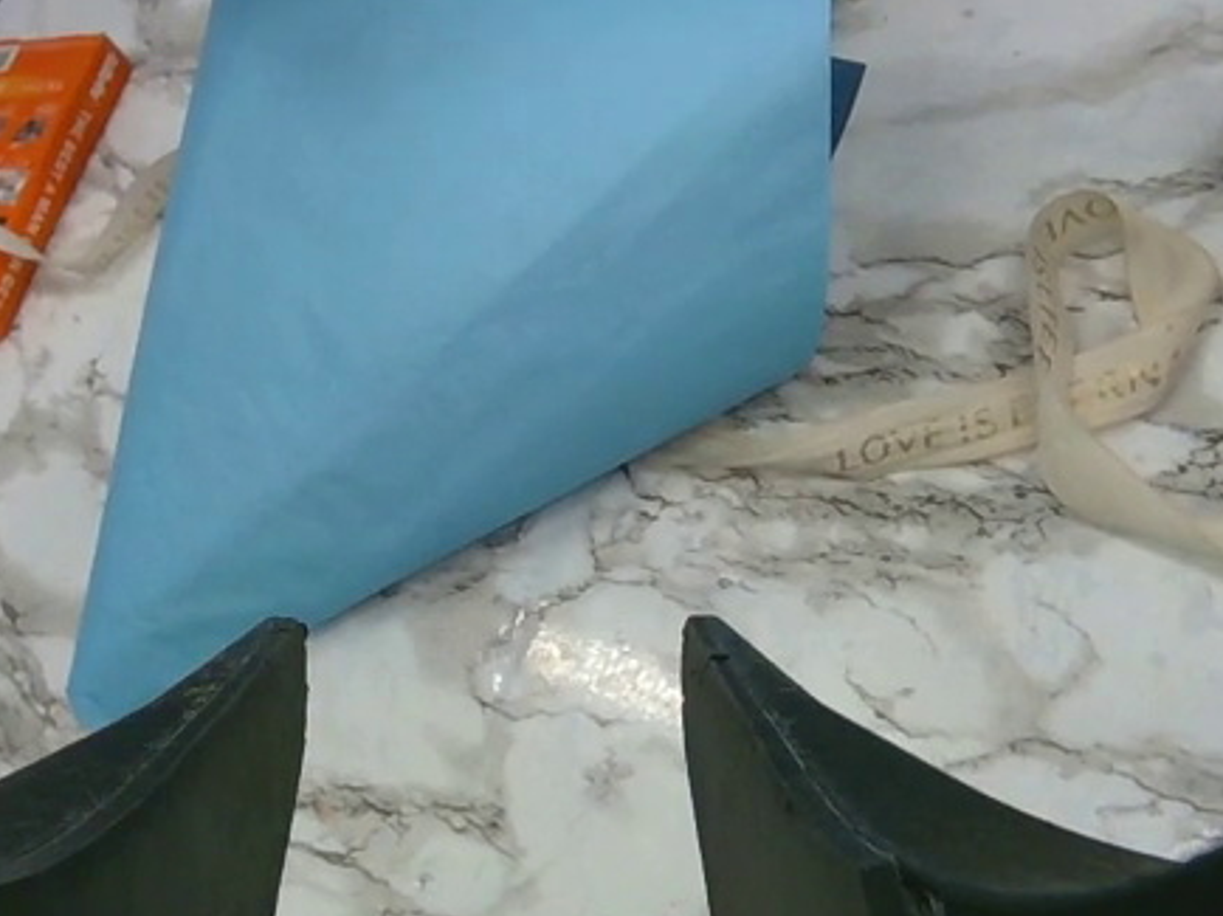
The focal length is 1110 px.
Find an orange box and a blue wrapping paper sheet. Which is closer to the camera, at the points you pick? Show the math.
Orange box: at (29, 105), depth ≈ 58.1 cm
Blue wrapping paper sheet: at (500, 218), depth ≈ 34.4 cm
Compare the depths: 34.4 < 58.1
Closer to the camera: blue wrapping paper sheet
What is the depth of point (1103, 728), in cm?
30.7
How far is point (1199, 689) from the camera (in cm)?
30.2
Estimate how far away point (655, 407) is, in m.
0.362
